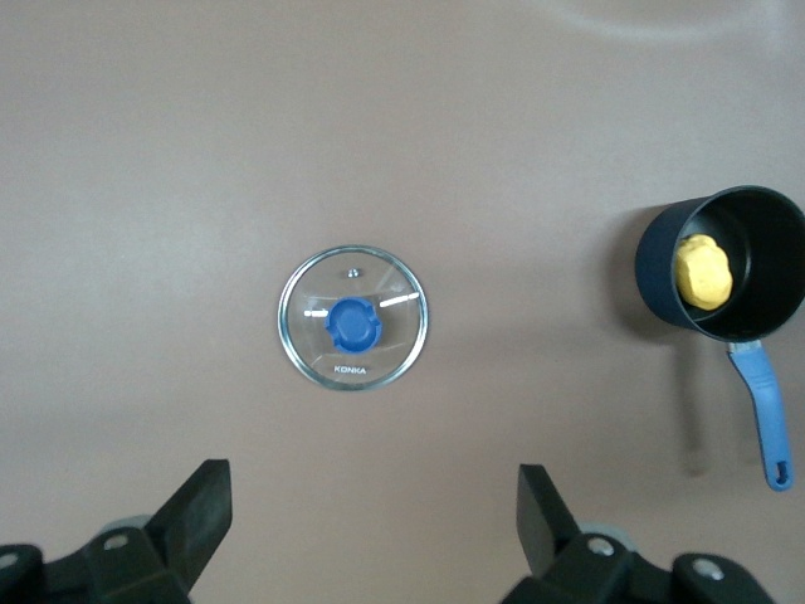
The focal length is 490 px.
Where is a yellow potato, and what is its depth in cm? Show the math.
Pixel: (702, 273)
Edge pixels: (704, 235), (704, 308)
Size in the image = 308 − 235 = 73 px
True size ≈ 8.3 cm
Depth = focal length × true size ÷ size in the image = 490 × 8.3 ÷ 73 = 55.7 cm
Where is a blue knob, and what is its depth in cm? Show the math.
Pixel: (354, 326)
Edge pixels: (340, 299), (366, 351)
Size in the image = √((366 − 340)² + (351 − 299)²) = 58 px
True size ≈ 6.1 cm
Depth = focal length × true size ÷ size in the image = 490 × 6.1 ÷ 58 = 51.5 cm
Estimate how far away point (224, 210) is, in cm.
54.7
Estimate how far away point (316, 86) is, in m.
0.546
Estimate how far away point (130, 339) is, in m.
0.549
